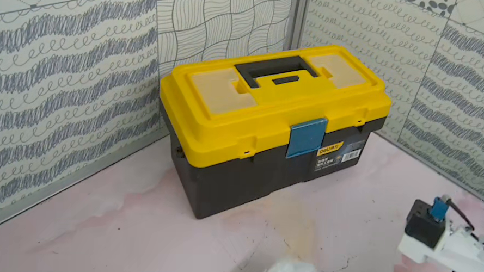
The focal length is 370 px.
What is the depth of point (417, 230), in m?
0.358
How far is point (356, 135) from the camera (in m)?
0.648
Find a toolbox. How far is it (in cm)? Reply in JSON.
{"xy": [274, 120], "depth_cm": 51.7}
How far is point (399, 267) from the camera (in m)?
0.570
